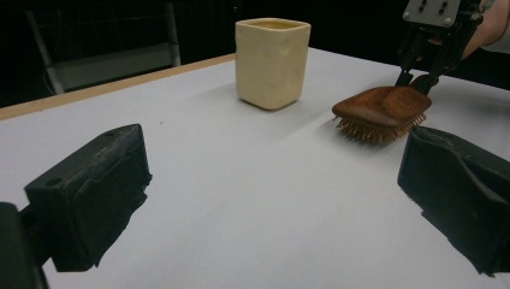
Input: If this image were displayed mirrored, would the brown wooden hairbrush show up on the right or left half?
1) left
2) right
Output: 1
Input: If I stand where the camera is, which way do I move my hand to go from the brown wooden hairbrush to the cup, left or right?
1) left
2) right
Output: 1
